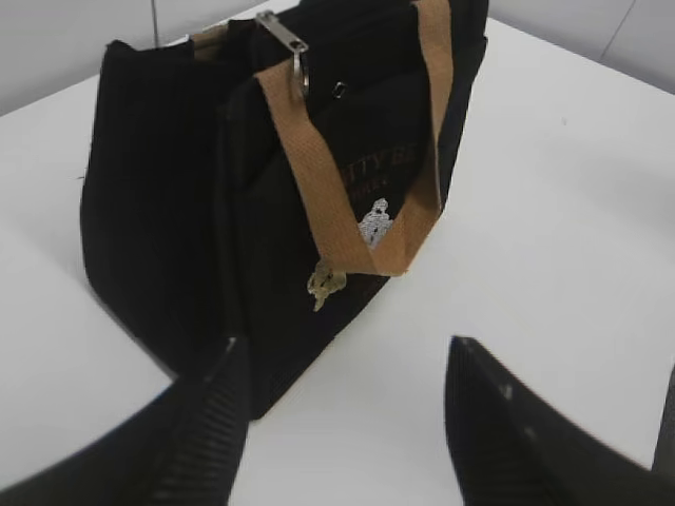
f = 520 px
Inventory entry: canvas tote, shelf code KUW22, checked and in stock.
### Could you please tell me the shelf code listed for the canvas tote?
KUW22

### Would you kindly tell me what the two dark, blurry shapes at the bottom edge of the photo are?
Most likely the gripper's fingers.

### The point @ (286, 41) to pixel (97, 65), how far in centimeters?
About 32.0 centimetres.

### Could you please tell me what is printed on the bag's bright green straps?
The straps are tan, not green, and no printing is visible on them.

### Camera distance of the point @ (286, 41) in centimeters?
I'd estimate 19.8 centimetres.

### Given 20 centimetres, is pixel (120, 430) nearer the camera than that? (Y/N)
Y

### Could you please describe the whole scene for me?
A black fabric bag with tan straps stands on a plain white surface. It has metal hardware near the top and some printing on its front. Two dark, blurry gripper fingers reach in from the bottom of the view.

